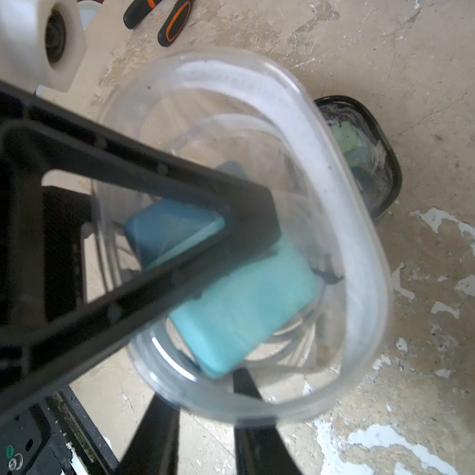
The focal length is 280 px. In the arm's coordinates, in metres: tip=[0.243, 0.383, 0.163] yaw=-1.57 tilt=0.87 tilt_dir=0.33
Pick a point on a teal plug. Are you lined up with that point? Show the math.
Teal plug: pixel (243, 313)
Going straight down, the gripper lands at: (271, 356)
Offset right in the image ~ 0.020 m, ignoring height (the point only appears left of the landing spot because of the viewpoint)
Offset up in the image ~ 0.020 m
Image right, in the arm's axes = (cos(yaw), sin(yaw)) = (cos(-1.57), sin(-1.57)) = (0.001, -1.000)
Image up, in the arm's axes = (-sin(yaw), cos(yaw)) = (1.000, 0.001)
Move = offset right * image right + offset up * image up = 0.020 * (0.001, -1.000) + 0.020 * (1.000, 0.001) = (0.020, -0.020) m
New position = tip + move = (0.243, 0.383) + (0.020, -0.020) = (0.263, 0.363) m
Distance to move = sqrt(0.020**2 + (-0.020)**2) = 0.028 m
Lined up (within 0.02 m)? 0.028 >= 0.02, so no
